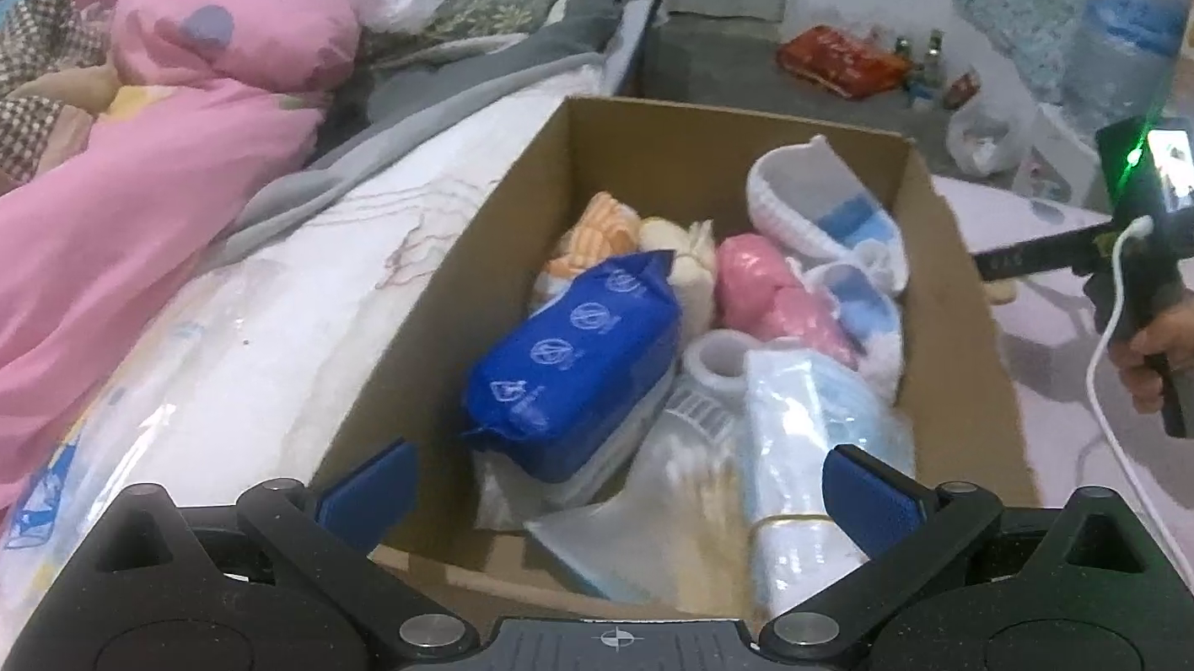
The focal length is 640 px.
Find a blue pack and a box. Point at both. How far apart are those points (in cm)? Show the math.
Blue pack: pixel (564, 380), depth: about 23.8 cm
Box: pixel (676, 163), depth: about 38.3 cm
Difference in the image plane: about 12.7 cm
Depth difference = 38.3 - 23.8 = 14.5 cm
Total distance = sqrt(difference in the image plane^2 + depth difference^2) = sqrt(12.7^2 + 14.5^2) = 19.3 cm
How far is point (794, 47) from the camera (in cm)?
200.5
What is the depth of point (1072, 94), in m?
0.994
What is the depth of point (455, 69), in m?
0.596
